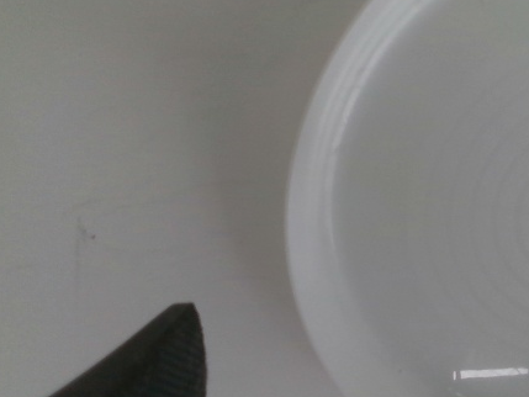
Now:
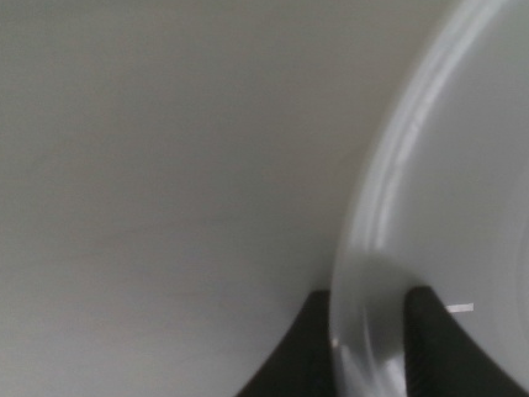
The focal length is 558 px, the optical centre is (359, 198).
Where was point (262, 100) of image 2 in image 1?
[267, 124]
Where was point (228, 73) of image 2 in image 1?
[249, 109]
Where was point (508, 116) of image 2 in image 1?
[417, 136]
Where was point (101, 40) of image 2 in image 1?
[186, 92]
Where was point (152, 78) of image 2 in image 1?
[210, 111]
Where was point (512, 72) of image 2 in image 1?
[416, 109]
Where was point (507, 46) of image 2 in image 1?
[410, 94]
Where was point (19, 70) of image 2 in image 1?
[146, 107]
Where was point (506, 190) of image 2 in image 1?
[421, 184]
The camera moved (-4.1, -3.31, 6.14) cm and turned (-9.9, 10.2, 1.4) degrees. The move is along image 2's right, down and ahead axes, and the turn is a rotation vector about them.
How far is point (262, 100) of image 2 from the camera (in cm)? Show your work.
Same point in image 1: (267, 124)
Lens distortion: small
With the camera's turn undone = (267, 124) rotated by (9.9, -10.2, -1.4) degrees = (151, 20)
Parallax in x = 151 - 262 = -111 px
Pixels from centre = 151 - 359 = -208 px
Depth = (focal length × move right - pixels from centre × move ahead) / parallax = (558 × (-4.1) - (-208) × 6.14) / (-111) = (-2287.8 - (-1277.12)) / (-111) = -1010.68 / (-111) = 9.1 cm
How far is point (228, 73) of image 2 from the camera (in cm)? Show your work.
Same point in image 1: (249, 109)
Lens distortion: small
With the camera's turn undone = (249, 109) rotated by (9.9, -10.2, -1.4) degrees = (129, 2)
Parallax in x = 129 - 228 = -99 px
Pixels from centre = 129 - 359 = -230 px
Depth = (focal length × move right - pixels from centre × move ahead) / parallax = (558 × (-4.1) - (-230) × 6.14) / (-99) = (-2287.8 - (-1412.2)) / (-99) = -875.6 / (-99) = 8.8 cm
